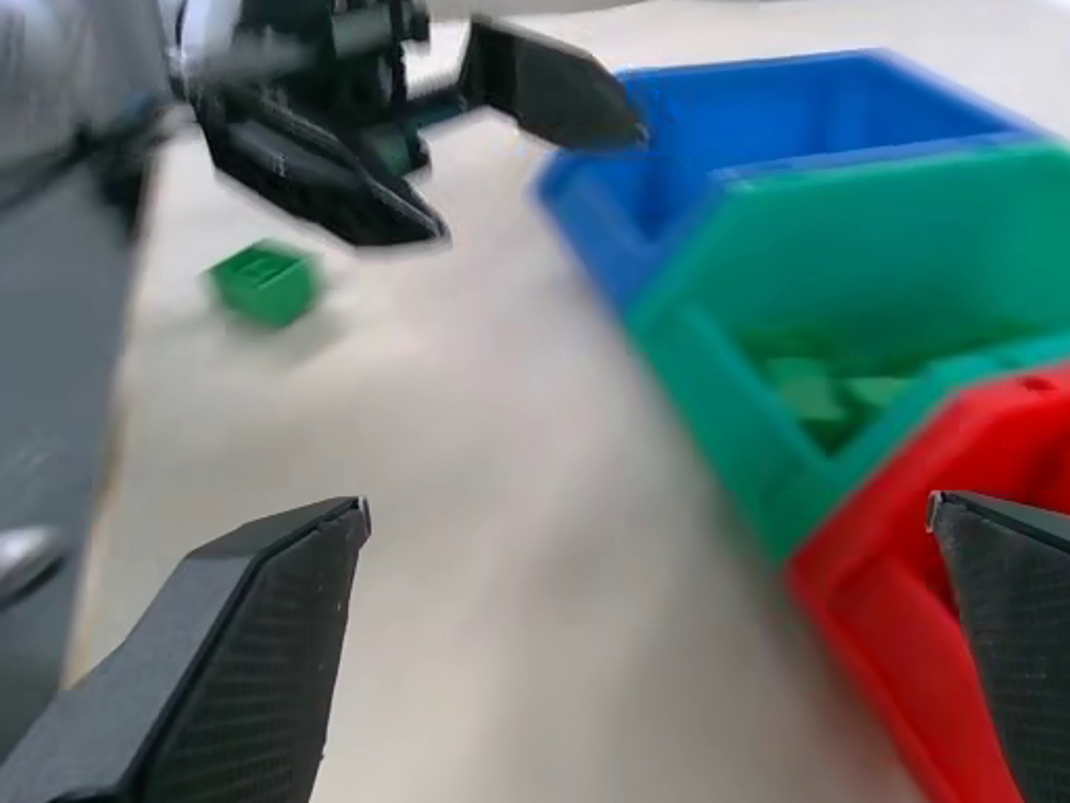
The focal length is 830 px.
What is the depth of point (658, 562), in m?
0.256
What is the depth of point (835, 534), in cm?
21.2
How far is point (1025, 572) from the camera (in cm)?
8.3
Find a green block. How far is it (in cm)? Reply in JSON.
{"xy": [268, 282], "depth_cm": 34.3}
